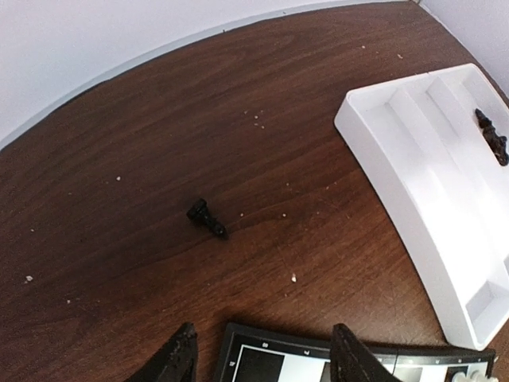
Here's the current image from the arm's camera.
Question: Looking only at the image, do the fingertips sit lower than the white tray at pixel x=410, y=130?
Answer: yes

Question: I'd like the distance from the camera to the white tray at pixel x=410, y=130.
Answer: 26.1 centimeters

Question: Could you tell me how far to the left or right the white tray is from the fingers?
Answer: 16.3 centimeters right

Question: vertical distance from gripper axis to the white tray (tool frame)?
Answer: 4.8 centimeters up

